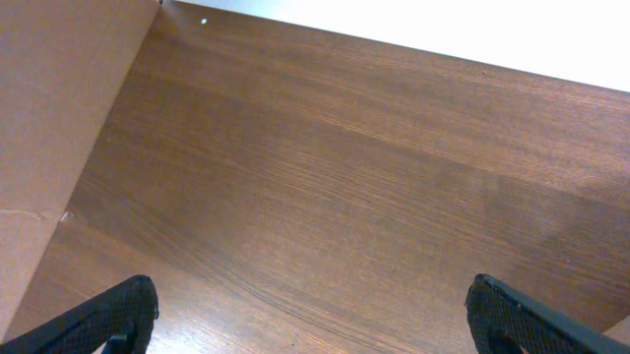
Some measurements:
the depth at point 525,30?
Roughly 42.3 cm.
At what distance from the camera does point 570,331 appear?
I'd estimate 6.1 cm.
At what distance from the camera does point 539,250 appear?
The camera is 38.5 cm from point 539,250.
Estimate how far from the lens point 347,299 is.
41.7 cm or so.
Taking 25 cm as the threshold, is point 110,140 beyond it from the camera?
yes
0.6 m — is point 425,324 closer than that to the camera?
yes
